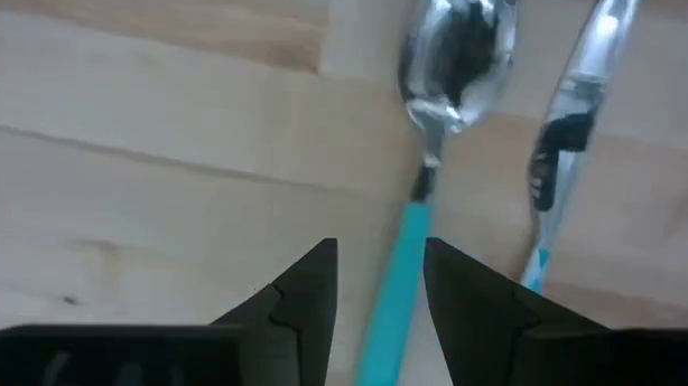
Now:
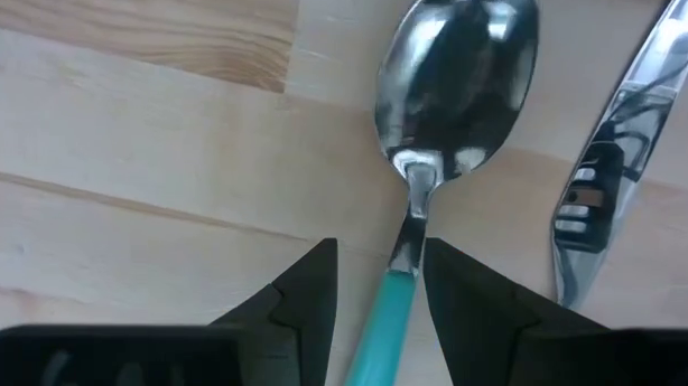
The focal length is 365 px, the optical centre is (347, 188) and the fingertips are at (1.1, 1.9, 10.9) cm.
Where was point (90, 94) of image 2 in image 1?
[164, 76]
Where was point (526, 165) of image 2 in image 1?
[507, 124]
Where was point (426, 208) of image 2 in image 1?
[438, 155]
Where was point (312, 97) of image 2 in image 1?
[342, 75]
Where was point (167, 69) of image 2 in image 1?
[227, 56]
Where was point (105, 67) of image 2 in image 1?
[177, 55]
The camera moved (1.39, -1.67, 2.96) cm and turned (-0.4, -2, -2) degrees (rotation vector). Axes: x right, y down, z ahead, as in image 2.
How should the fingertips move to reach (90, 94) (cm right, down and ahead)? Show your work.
Same point in image 1: (164, 76)
Lens distortion: small
Corrected for the turn = (164, 76) rotated by (0.4, 2, 2) degrees = (183, 69)
Disparity in x = 183 - 90 = 93 px
Pixels from centre = 183 - 347 = -164 px
Depth = (focal length * move right - pixels from centre * move ahead) / disparity = (365 * 1.39 - (-164) * 2.96) / 93 = (507.35 - (-485.44)) / 93 = 992.79 / 93 = 10.7 cm
Right of the camera: about -7.7 cm
Down from the camera: about -2.8 cm
From the fingertips = (right, down, depth) - fingertips = (-7.7, -2.8, 10.7) - (1.1, 1.9, 10.9) = (-8.8, -4.7, -0.2) cm
If I closed now, would that point be between the fingertips? no
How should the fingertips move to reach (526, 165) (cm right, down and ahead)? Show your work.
Same point in image 1: (507, 124)
Lens distortion: small
Corrected for the turn = (507, 124) rotated by (0.4, 2, 2) degrees = (525, 126)
Disparity in y = 126 - 165 = -39 px
Pixels from centre = 126 - 188 = -62 px
Depth = (focal length * move down - pixels from centre * move ahead) / disparity = (365 * (-1.67) - (-62) * 2.96) / (-39) = (-609.55 - (-183.52)) / (-39) = -426.03 / (-39) = 10.9 cm
Right of the camera = (x - centre x) * depth / focal length = (526 - 347) * 10.9 / 365 = 5.3 cm
Down from the camera = (y - centre y) * depth / focal length = (165 - 188) * 10.9 / 365 = -0.7 cm
From the fingertips = (right, down, depth) - fingertips = (5.3, -0.7, 10.9) - (1.1, 1.9, 10.9) = (4.2, -2.6, 0.0) cm
If I closed now, would that point be between the fingertips? no
